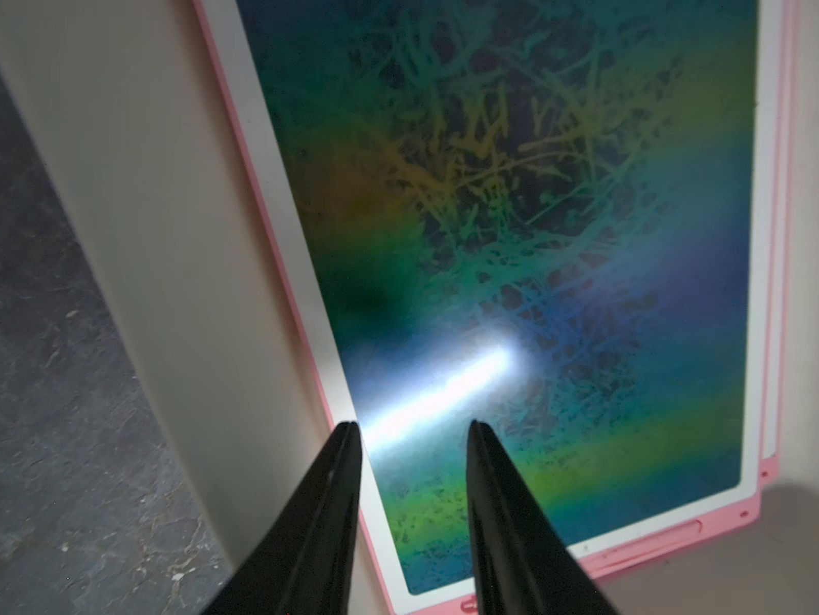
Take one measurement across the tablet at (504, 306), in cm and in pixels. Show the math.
Actual size ≈ 19.4 cm
Opposite edges: (292, 306), (782, 306)
Size in the image = 782 − 292 = 490 px
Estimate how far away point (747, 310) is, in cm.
13.7
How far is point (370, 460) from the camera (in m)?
0.14
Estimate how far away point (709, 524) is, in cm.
15.9
